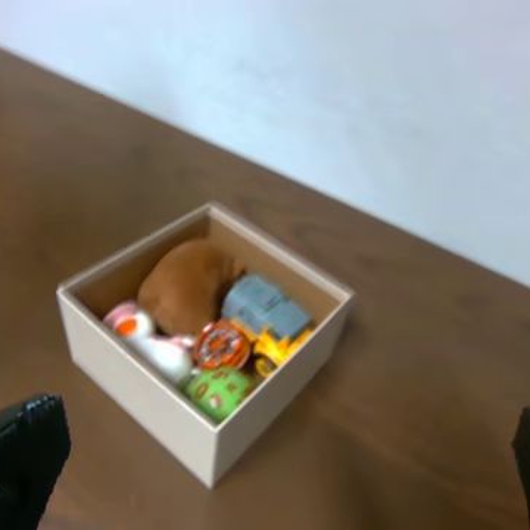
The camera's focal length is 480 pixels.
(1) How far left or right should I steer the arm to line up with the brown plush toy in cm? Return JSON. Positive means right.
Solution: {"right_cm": -9.6}
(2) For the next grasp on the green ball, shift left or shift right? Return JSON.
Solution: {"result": "left"}
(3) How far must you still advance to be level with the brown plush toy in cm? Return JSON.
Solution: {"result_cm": 33.8}
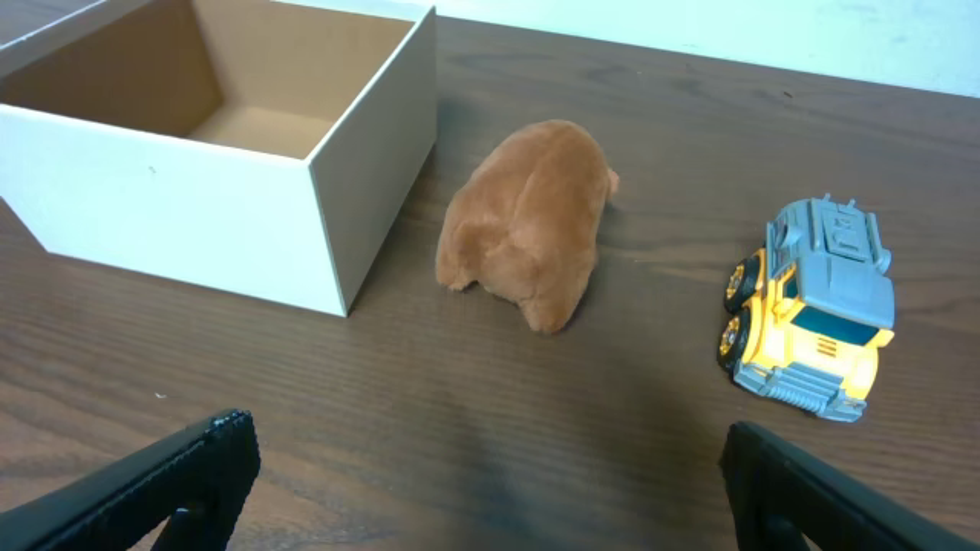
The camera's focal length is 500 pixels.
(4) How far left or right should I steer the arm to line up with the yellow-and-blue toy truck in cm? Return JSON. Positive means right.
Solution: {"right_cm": 14.3}
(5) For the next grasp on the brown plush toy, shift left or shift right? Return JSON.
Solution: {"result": "right"}
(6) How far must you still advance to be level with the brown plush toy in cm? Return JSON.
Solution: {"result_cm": 15.3}
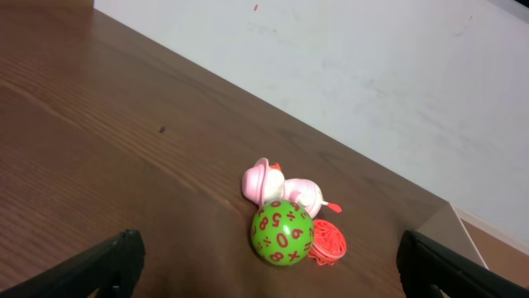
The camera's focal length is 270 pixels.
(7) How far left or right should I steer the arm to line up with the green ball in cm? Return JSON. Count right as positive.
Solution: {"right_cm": 1.6}
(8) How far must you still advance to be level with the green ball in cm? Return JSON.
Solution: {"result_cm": 12.2}
